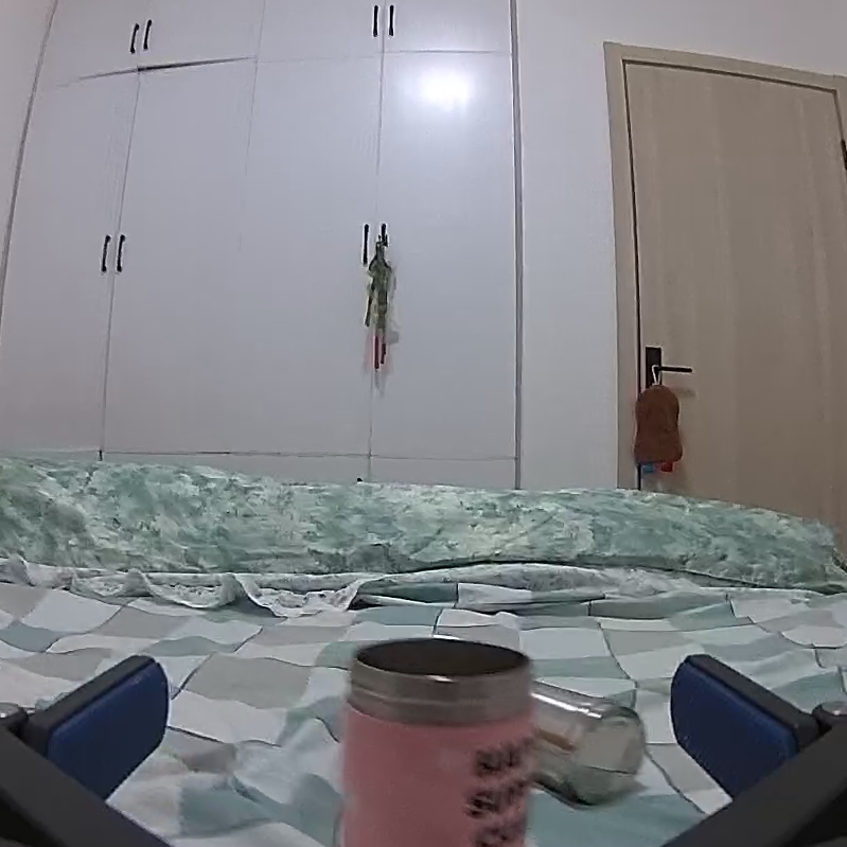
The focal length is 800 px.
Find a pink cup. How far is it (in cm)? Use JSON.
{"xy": [439, 723], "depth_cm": 29.0}
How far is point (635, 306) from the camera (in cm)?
233.4
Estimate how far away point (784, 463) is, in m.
2.309
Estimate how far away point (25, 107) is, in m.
2.405
